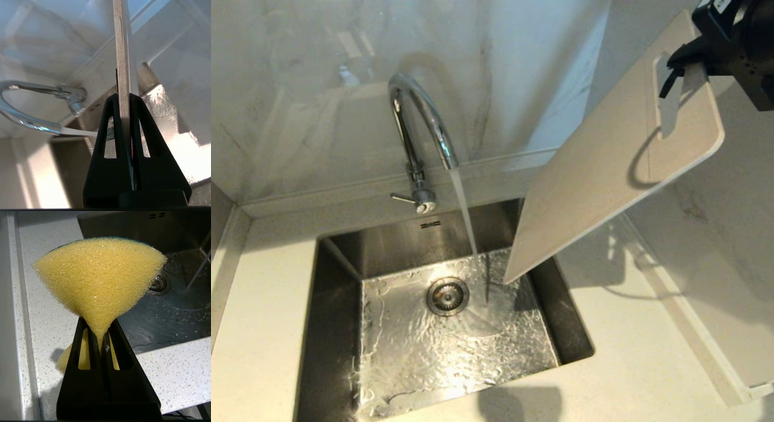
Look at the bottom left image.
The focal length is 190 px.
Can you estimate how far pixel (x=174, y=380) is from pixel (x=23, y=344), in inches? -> It's about 10.1 inches.
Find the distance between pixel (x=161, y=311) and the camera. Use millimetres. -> 677 millimetres or so.
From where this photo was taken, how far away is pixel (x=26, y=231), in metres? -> I'd estimate 0.469 metres.
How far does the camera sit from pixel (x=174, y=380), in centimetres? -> 33.3 centimetres, roughly.
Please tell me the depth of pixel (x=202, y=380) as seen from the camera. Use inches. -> Pixel (x=202, y=380) sits about 13.3 inches away.
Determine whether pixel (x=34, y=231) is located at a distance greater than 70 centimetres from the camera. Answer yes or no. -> no
